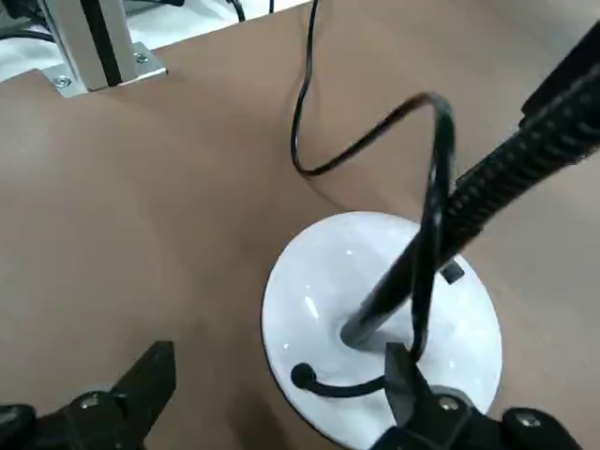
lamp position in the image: (380, 323)
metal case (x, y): not in frame
